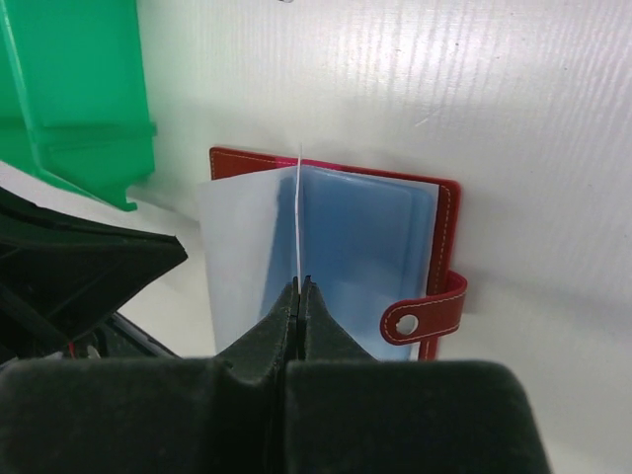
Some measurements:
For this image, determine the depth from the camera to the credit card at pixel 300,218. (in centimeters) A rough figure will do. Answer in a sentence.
The credit card at pixel 300,218 is at a depth of 20 cm.

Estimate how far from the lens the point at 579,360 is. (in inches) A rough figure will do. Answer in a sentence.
The z-distance from the camera to the point at 579,360 is 6 in.

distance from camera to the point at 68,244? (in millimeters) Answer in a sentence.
Relative to the camera, the point at 68,244 sits at a depth of 199 mm.

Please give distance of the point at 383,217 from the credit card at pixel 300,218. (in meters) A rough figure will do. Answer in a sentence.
The vector from the point at 383,217 to the credit card at pixel 300,218 has a length of 0.04 m.

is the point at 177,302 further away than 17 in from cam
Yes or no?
No.

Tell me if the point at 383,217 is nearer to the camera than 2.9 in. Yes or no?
No.

